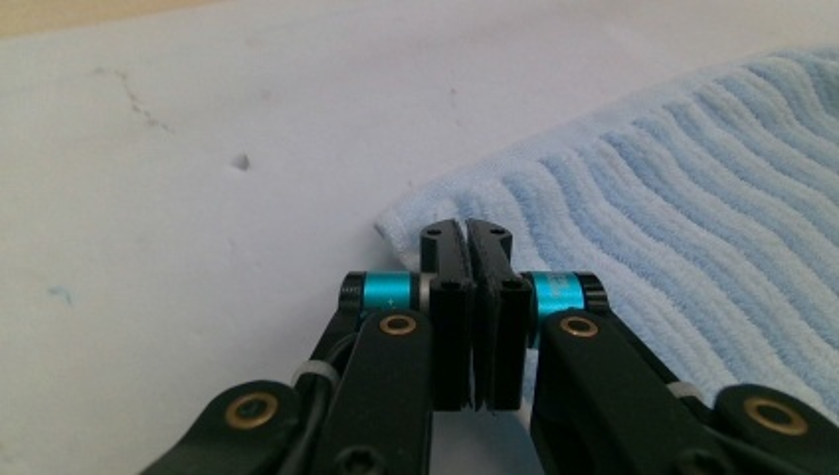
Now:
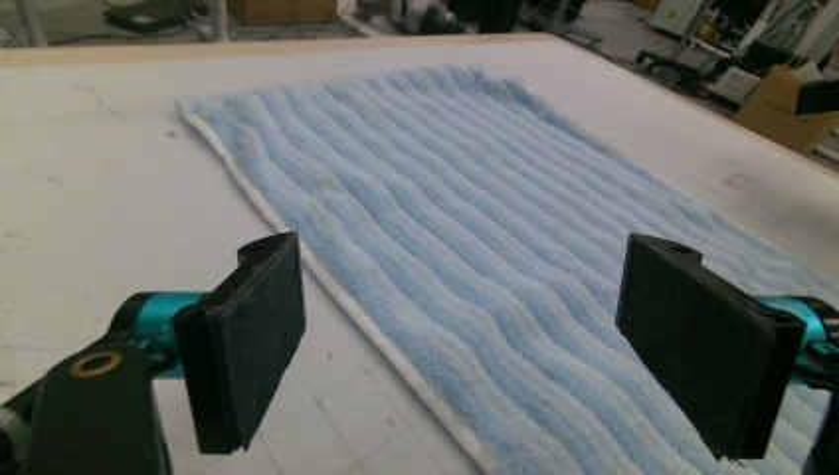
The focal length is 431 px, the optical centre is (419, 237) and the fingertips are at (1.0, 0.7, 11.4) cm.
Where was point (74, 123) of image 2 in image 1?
[95, 152]
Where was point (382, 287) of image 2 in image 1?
out of view
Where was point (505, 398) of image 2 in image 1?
out of view
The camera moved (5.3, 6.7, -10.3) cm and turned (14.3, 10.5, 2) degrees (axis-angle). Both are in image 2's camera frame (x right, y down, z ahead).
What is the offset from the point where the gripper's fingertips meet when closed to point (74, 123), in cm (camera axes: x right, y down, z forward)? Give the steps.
In image 1: (95, 152)
Lens distortion: small
Without the rotation = (95, 152) rotated by (-14.3, -10.5, -2) degrees = (-44, 270)
Disparity in y = 270 - 123 = 147 px
Pixels from centre = 270 - 237 = 33 px
Depth = (focal length * move down - pixels from centre * move ahead) / disparity = (431 * 6.7 - 33 * (-10.3)) / 147 = (2887.7 - (-339.9)) / 147 = 3227.6 / 147 = 22.0 cm
Right of the camera ≈ -17.9 cm
Down from the camera ≈ -5.9 cm
From the fingertips = (right, down, depth) - fingertips = (-17.9, -5.9, 22.0) - (1.0, 0.7, 11.4) = (-18.9, -6.6, 10.6) cm
Would closing now pinch that exact spot? no
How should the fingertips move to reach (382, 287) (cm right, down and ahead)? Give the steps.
In image 1: out of view, so can't triangulate
Estimated depth ≈ 18.2 cm
Right of the camera = (x - centre x) * depth / focal length = (382 - 419) * 18.2 / 431 = -1.6 cm
Down from the camera = (y - centre y) * depth / focal length = (287 - 237) * 18.2 / 431 = 2.1 cm
From the fingertips = (right, down, depth) - fingertips = (-1.6, 2.1, 18.2) - (1.0, 0.7, 11.4) = (-2.6, 1.4, 6.8) cm
Would closing now pinch that exact spot? no
